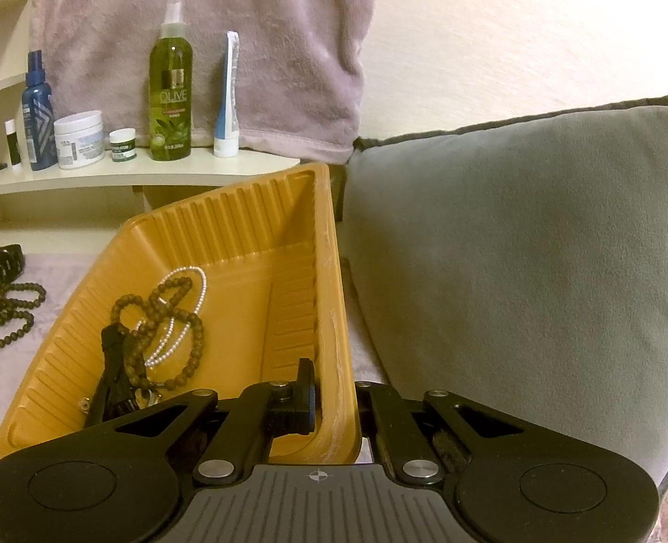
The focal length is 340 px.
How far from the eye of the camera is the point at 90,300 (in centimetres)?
21.6

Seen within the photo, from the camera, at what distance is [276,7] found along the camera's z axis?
277mm

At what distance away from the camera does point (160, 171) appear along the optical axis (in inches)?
12.07

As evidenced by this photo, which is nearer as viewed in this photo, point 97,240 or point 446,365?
point 446,365

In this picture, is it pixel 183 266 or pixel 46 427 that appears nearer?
pixel 46 427

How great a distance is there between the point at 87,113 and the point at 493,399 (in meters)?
0.468

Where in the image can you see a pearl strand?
(178,329)

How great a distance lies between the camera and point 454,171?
22.6cm

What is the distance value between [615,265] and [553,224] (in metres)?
0.043

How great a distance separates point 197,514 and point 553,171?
0.703ft

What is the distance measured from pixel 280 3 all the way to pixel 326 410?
14.23 inches

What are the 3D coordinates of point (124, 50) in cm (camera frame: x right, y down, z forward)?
(-22.6, -24.7, 27.7)

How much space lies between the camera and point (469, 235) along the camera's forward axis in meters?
0.206

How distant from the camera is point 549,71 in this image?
374 millimetres

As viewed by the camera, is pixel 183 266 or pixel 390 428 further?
pixel 183 266

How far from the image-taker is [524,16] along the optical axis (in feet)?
1.070

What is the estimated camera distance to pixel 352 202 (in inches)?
13.02

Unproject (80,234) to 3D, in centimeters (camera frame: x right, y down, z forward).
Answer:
(-32.5, -5.1, 36.4)
